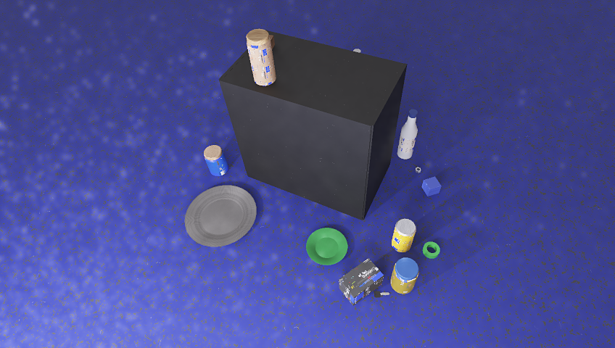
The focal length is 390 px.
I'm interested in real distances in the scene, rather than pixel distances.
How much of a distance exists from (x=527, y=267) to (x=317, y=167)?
2.486ft

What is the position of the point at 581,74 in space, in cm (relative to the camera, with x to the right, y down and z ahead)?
(127.6, -46.5, 182.6)

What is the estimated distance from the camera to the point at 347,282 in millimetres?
1205

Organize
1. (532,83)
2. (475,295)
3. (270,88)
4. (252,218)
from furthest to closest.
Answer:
(532,83) → (252,218) → (475,295) → (270,88)

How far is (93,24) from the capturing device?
7.726 feet

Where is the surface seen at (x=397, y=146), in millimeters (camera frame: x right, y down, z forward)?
(371, -113, 1623)

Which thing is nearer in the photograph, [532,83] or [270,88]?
[270,88]

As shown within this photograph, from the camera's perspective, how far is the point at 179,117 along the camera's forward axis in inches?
71.22

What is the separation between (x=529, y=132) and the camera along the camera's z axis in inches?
64.11

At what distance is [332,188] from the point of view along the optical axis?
135.4 cm

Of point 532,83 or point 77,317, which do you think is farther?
point 532,83

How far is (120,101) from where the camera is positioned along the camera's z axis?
1903mm

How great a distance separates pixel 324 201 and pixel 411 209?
1.050 ft

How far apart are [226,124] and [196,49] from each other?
0.63 meters

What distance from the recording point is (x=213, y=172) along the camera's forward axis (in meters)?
1.56

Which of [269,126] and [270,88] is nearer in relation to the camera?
[270,88]

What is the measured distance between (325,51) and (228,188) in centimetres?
63.7

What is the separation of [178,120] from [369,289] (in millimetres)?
1145

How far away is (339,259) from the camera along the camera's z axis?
4.310ft

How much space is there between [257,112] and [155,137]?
2.413 feet

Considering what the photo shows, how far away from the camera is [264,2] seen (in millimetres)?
2391

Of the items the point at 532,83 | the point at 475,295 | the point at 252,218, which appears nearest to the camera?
the point at 475,295

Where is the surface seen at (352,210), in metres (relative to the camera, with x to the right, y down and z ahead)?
(0.160, 0.131, 1.401)
